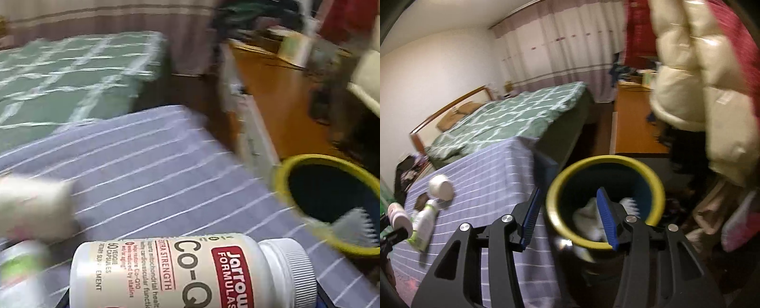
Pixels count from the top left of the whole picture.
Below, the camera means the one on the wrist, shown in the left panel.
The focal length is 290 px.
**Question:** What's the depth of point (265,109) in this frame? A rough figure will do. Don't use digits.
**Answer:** ninety-nine centimetres

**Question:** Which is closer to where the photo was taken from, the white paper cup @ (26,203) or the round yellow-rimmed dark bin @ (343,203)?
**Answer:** the white paper cup

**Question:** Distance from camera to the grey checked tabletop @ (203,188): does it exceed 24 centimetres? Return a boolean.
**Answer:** true

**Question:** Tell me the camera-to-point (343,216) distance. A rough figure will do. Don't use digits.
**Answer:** fifty centimetres

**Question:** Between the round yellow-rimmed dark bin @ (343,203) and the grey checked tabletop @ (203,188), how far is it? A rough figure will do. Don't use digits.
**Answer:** thirty-five centimetres

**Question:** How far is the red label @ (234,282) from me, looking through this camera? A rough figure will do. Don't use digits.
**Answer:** eight centimetres

